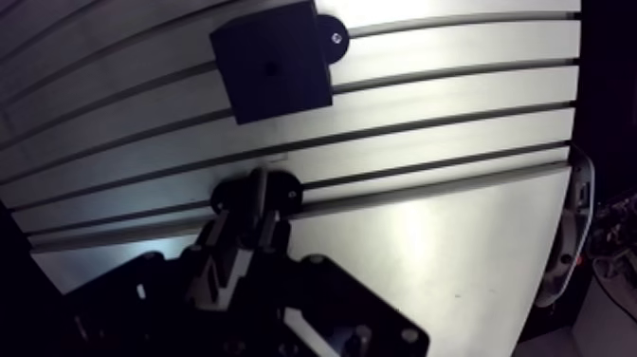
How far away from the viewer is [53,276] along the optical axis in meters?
0.485

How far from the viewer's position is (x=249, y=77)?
0.249 m

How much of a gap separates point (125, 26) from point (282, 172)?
0.220m

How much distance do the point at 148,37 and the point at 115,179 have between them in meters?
0.180

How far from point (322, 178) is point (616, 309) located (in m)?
2.263

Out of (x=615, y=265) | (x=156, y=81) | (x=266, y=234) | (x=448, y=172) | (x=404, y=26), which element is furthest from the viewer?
(x=615, y=265)

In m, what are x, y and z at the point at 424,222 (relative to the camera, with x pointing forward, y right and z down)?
(0.400, 0.124, 0.039)

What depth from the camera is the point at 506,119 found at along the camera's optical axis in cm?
33.6

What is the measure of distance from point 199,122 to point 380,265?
271 mm

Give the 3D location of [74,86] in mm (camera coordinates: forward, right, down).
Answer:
(318, -259, -109)

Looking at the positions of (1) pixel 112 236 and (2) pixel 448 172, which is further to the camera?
(1) pixel 112 236

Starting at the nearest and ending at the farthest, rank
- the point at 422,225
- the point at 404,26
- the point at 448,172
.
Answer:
the point at 404,26 → the point at 448,172 → the point at 422,225

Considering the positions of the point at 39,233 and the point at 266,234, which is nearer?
the point at 266,234

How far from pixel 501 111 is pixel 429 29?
0.393ft

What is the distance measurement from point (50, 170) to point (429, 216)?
1.561 feet

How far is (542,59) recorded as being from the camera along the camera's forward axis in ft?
0.982

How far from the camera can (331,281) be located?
117 mm

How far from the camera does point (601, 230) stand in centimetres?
149.1

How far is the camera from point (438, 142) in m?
0.355

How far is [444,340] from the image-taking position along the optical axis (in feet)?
1.791

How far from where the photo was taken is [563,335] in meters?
2.042

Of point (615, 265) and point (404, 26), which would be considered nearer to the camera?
point (404, 26)

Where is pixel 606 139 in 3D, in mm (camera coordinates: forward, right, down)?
(1356, 1440, -244)
